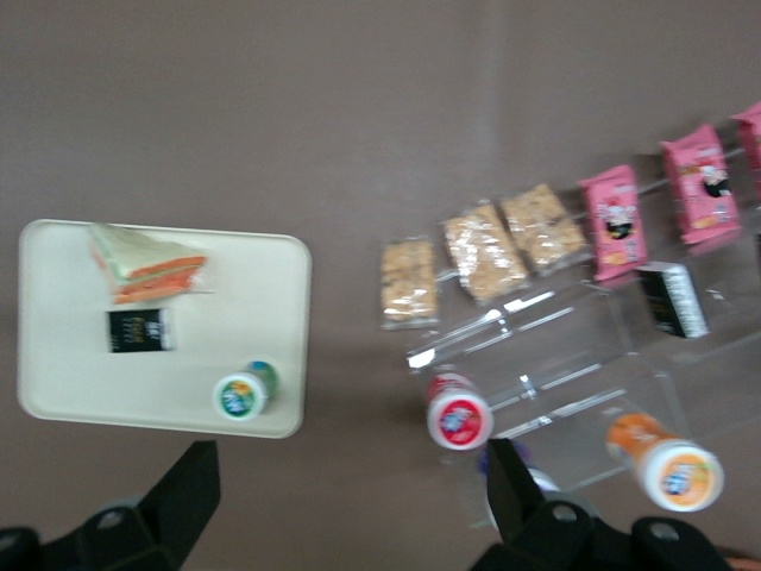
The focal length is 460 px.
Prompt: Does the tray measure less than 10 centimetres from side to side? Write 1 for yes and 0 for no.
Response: 0

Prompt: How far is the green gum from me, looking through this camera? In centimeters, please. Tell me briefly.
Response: 52.2 centimetres.

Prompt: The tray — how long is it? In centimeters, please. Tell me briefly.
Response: Somewhere around 39.2 centimetres.

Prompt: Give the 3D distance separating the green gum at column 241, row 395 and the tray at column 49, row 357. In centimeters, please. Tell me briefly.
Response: I get 30.3 centimetres.

